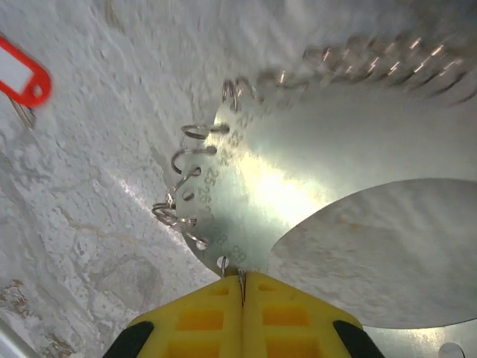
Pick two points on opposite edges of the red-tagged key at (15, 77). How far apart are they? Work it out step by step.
Physical size ≈ 2.2 cm
Edges: (4, 92), (31, 58)
Apparent size = √((31 - 4)² + (92 - 58)²) = 43 px
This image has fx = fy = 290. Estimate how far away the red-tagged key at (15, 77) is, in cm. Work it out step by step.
Depth = focal length × physical size / apparent size = 290 × 2.2 / 43 = 14.8 cm
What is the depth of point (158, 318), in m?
0.066
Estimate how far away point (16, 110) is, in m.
0.152
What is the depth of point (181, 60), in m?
0.140
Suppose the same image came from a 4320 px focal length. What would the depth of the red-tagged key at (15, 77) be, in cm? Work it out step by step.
Depth = focal length × physical size / apparent size = 4320 × 2.2 / 43 = 221.0 cm
